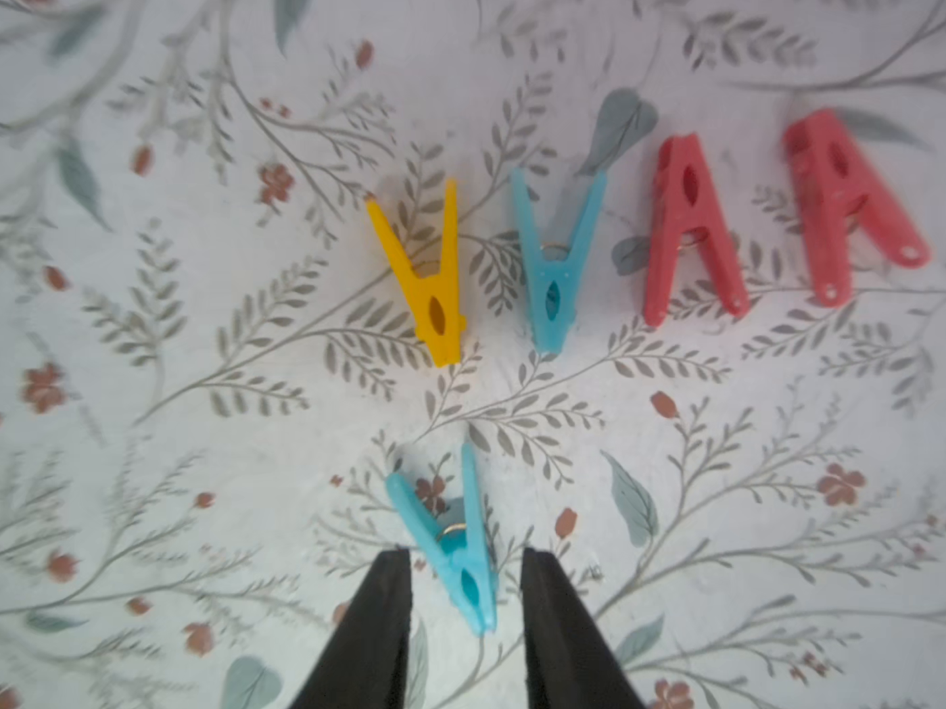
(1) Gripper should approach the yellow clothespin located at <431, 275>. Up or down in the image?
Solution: up
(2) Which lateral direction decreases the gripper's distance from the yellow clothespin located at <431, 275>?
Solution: left
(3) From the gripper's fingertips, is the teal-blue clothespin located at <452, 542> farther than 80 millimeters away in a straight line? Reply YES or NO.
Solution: NO
